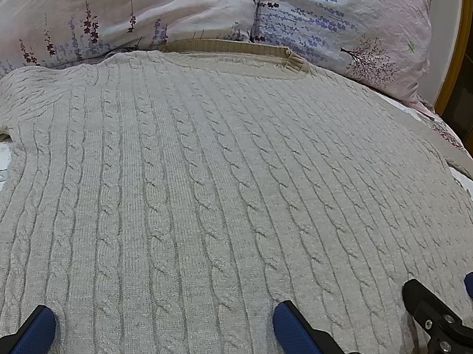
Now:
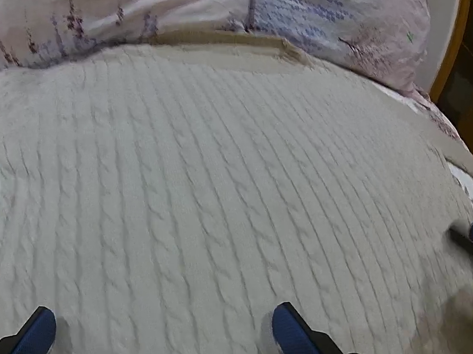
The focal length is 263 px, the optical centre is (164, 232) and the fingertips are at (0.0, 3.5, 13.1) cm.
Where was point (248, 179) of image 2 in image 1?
[249, 177]
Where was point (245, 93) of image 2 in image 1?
[248, 97]
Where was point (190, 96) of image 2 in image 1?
[194, 95]
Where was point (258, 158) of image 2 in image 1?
[259, 159]
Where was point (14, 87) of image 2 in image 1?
[31, 82]
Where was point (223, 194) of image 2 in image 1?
[222, 190]
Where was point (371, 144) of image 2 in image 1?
[373, 149]
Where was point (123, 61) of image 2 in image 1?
[134, 64]
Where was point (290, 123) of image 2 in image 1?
[292, 127]
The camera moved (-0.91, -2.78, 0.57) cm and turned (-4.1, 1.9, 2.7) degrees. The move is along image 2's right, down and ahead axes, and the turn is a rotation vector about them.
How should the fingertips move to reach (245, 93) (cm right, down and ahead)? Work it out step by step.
In image 1: (248, 97)
Lens distortion: too large to triangulate
Depth by eye ≈ 21.9 cm
Right of the camera ≈ 7.8 cm
Down from the camera ≈ -13.4 cm
From the fingertips = (right, down, depth) - fingertips = (7.8, -13.4, 21.9) - (0.0, 3.5, 13.1) = (7.8, -16.9, 8.8) cm
Would closing now pinch that exact spot? no
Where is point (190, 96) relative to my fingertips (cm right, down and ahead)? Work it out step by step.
In image 1: (194, 95)
Lens distortion: too large to triangulate
Depth by eye ≈ 21.1 cm
Right of the camera ≈ 2.3 cm
Down from the camera ≈ -12.1 cm
From the fingertips = (right, down, depth) - fingertips = (2.3, -12.1, 21.1) - (0.0, 3.5, 13.1) = (2.3, -15.6, 8.0) cm
Would closing now pinch that exact spot? no
